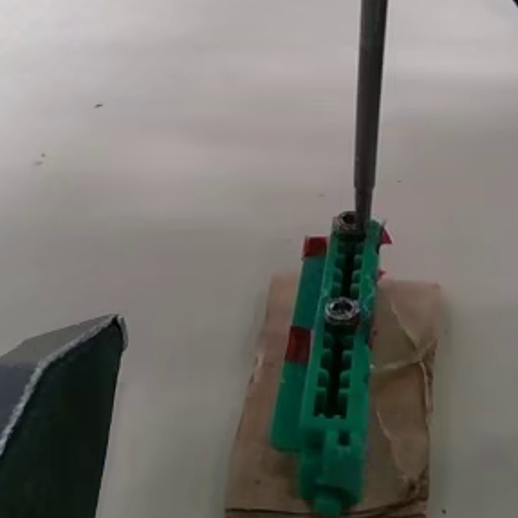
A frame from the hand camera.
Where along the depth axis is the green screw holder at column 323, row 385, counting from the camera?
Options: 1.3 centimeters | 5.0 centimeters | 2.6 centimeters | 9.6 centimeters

9.6 centimeters

